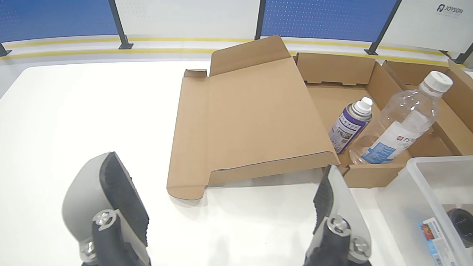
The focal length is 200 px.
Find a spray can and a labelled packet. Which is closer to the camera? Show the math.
Spray can: pixel (352, 126), depth: about 32.4 cm
Labelled packet: pixel (436, 238), depth: about 22.6 cm
Comparison: 22.6 < 32.4
Closer to the camera: labelled packet
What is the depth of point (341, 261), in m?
0.07
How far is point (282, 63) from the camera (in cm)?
45.9
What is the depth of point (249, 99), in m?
0.42
